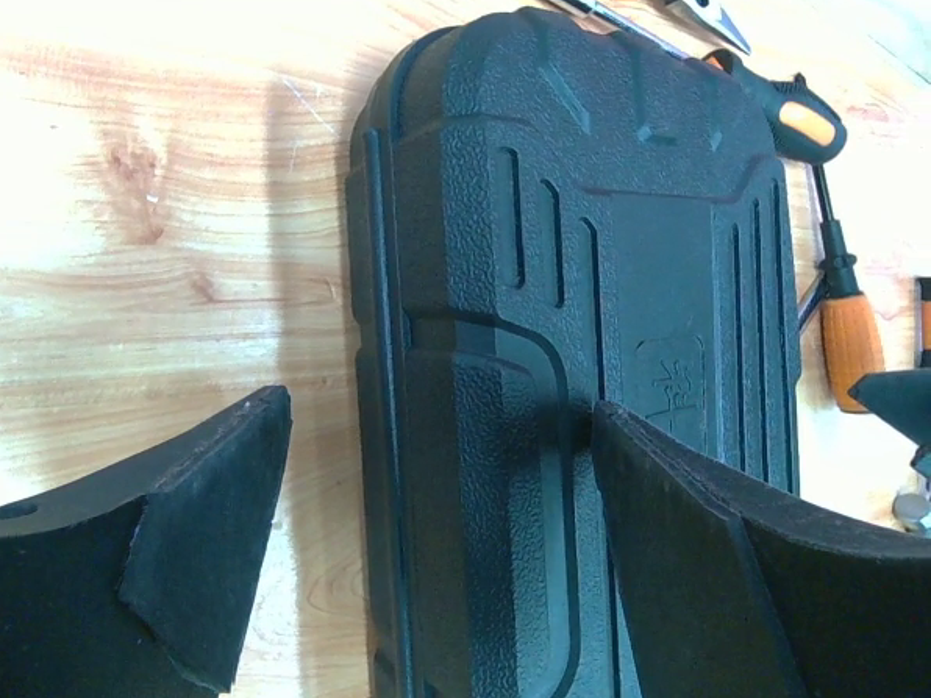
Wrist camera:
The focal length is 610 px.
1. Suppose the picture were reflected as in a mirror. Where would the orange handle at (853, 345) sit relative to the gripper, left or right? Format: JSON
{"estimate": "left"}
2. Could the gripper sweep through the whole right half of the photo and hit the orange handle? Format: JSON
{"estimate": "yes"}
